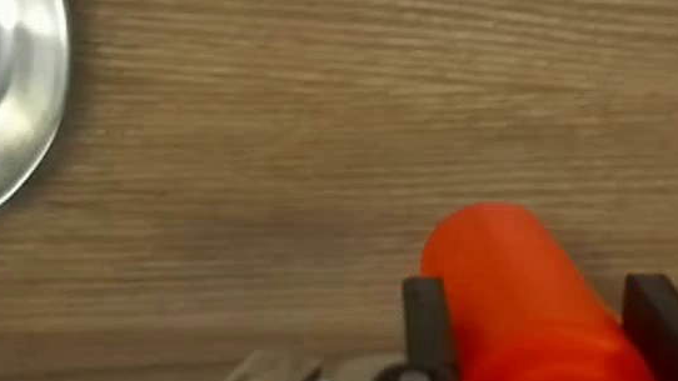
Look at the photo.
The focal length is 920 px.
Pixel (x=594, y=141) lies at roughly 0.349 metres from the camera.
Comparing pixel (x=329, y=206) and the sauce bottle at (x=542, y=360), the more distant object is pixel (x=329, y=206).
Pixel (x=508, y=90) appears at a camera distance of 0.340 metres.
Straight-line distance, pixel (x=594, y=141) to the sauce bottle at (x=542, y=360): 0.229 metres.
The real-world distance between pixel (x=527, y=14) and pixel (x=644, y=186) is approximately 0.085 metres.
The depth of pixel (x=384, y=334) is 0.368 metres.
